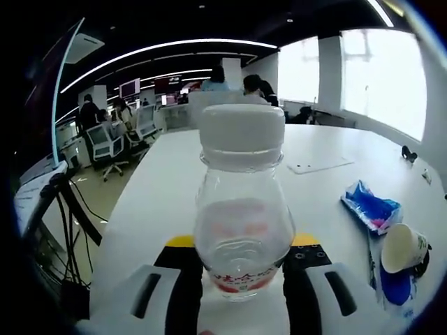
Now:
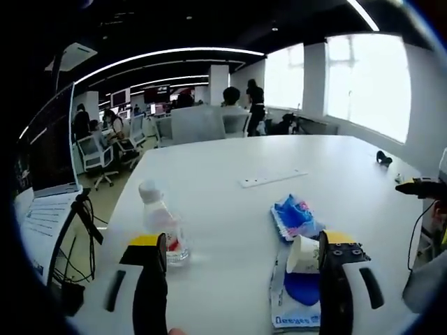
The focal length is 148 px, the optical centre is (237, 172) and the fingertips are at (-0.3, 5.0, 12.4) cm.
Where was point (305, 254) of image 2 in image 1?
[414, 245]
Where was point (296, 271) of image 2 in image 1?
[406, 266]
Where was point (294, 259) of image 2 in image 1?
[405, 253]
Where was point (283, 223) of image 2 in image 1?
[364, 214]
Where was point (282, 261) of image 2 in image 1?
[376, 260]
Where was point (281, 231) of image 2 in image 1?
[365, 223]
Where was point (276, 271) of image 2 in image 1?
[374, 274]
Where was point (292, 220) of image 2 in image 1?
[372, 209]
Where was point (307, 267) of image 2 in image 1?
[415, 259]
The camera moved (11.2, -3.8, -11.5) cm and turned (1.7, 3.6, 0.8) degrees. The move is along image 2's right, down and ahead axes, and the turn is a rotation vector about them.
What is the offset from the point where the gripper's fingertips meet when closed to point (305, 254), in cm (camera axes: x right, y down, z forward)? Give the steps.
Match in image 1: (414, 245)
Lens distortion: too large to triangulate
Depth ≈ 18.4 cm
Right of the camera ≈ 10.3 cm
Down from the camera ≈ 12.6 cm
Offset = (right, down, depth) − fingertips = (10.3, 12.6, 18.4) − (-0.3, 5.0, 12.4) = (10.6, 7.6, 6.0) cm
Is that point where the fingertips would close? no
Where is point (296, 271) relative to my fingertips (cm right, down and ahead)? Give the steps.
Match in image 1: (406, 266)
Lens distortion: too large to triangulate
Depth ≈ 18.2 cm
Right of the camera ≈ 9.3 cm
Down from the camera ≈ 15.8 cm
Offset = (right, down, depth) − fingertips = (9.3, 15.8, 18.2) − (-0.3, 5.0, 12.4) = (9.6, 10.8, 5.8) cm
Is that point where the fingertips would close? no
